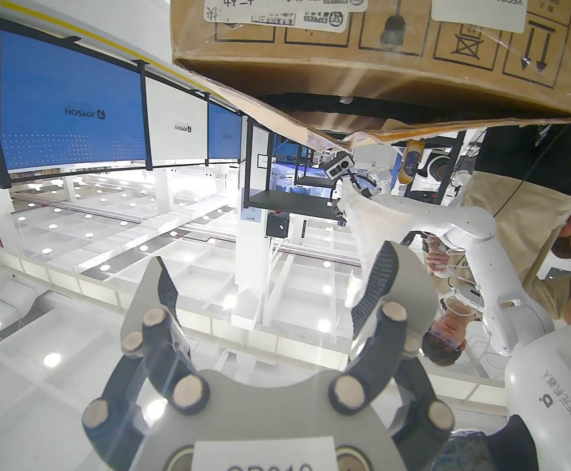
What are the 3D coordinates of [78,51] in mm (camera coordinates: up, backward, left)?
(1330, -1346, 1475)

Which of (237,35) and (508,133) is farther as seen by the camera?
(508,133)

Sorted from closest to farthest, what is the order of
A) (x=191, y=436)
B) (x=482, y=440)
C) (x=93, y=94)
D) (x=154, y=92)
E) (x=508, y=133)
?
(x=191, y=436)
(x=482, y=440)
(x=508, y=133)
(x=93, y=94)
(x=154, y=92)

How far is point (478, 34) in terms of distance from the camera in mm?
93

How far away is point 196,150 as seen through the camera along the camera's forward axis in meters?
2.837

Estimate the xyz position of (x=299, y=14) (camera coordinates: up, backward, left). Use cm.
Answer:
(11.1, -9.9, -0.9)

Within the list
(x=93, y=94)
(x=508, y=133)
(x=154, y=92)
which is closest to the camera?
(x=508, y=133)

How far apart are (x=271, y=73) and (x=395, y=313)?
144 millimetres

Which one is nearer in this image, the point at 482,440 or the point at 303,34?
the point at 303,34

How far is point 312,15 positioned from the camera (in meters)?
0.099

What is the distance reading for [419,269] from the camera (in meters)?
0.084

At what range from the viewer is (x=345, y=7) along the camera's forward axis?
9.6 cm

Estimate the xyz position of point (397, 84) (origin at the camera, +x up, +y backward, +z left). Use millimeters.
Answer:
(88, -119, -68)

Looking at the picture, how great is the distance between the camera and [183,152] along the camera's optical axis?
265.1cm

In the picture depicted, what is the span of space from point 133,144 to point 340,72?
8.263 feet

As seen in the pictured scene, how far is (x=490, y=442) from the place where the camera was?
1.126 ft

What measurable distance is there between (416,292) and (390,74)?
0.368ft

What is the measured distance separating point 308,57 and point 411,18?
0.179ft

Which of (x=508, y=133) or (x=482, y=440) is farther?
(x=508, y=133)

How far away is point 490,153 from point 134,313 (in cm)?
107.2

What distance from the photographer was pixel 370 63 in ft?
0.343

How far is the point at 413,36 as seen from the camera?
98 mm
